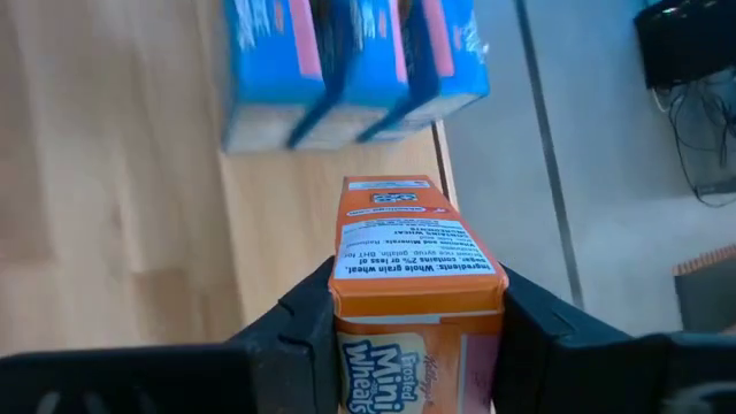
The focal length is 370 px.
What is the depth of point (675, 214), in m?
2.27
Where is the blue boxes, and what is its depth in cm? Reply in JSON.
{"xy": [358, 69], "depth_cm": 19.3}
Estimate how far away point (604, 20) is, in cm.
216.6
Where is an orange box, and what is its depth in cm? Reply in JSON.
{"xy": [420, 286], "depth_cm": 7.7}
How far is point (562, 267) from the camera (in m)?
1.77
